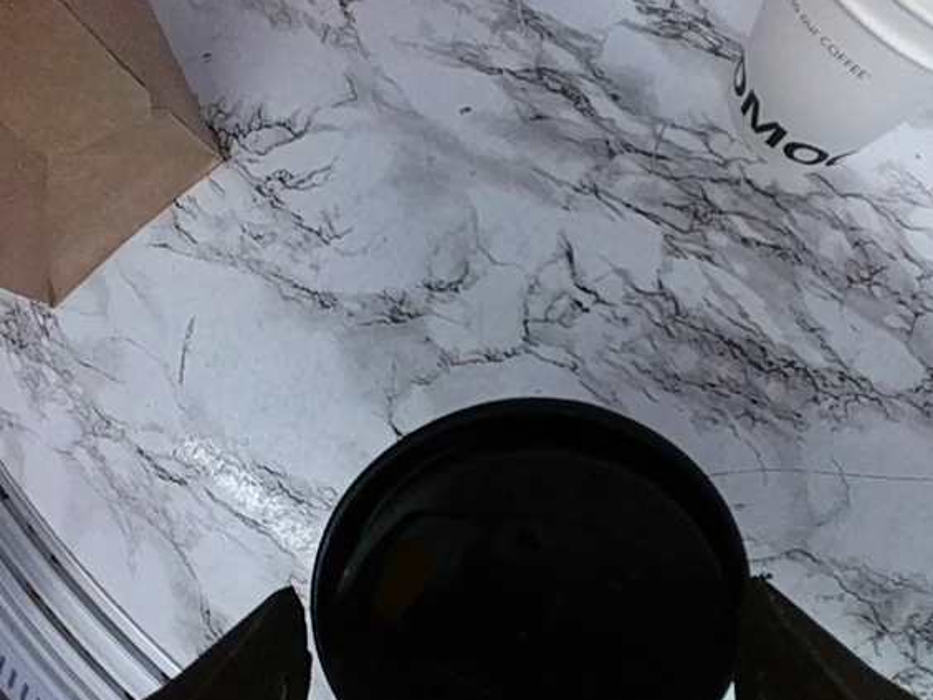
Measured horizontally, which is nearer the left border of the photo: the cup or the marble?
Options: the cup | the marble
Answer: the marble
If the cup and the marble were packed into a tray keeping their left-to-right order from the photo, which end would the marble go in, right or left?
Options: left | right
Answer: left
